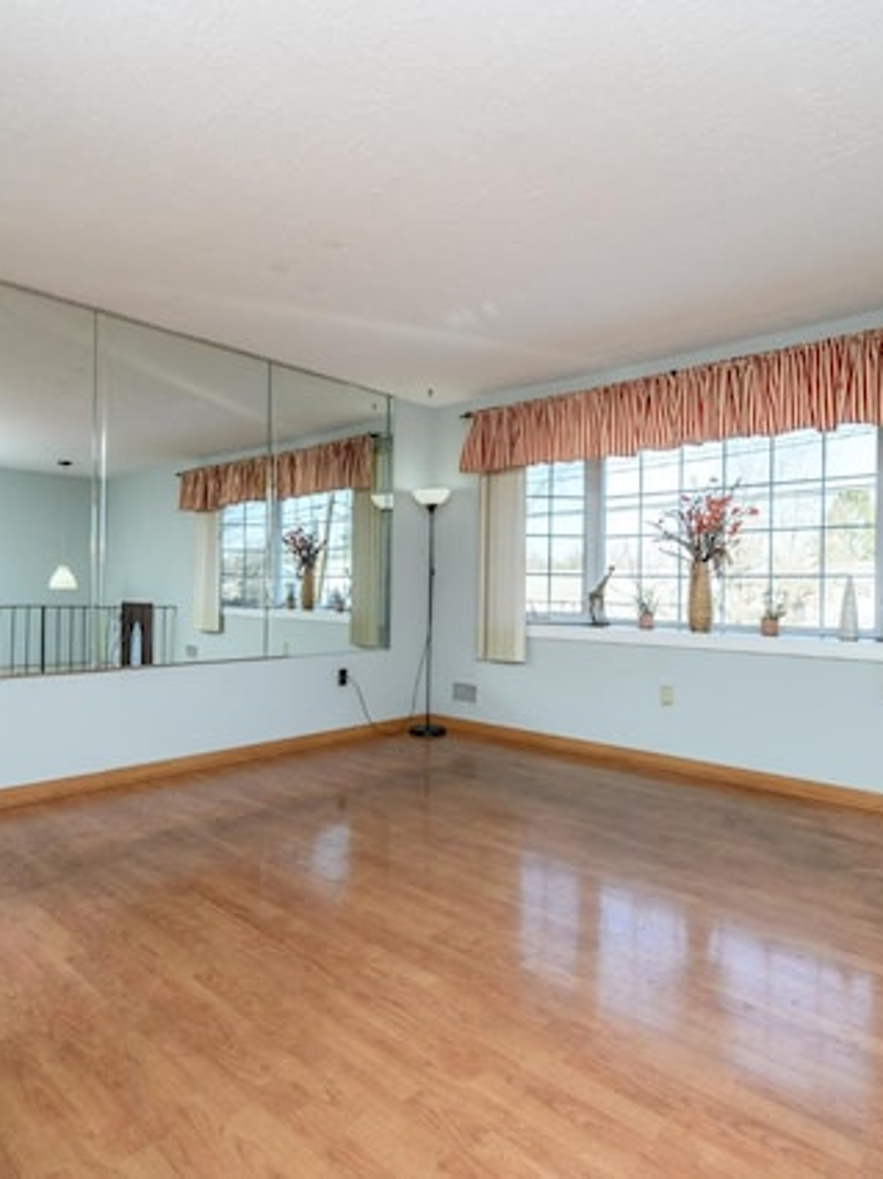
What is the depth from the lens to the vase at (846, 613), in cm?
389.6
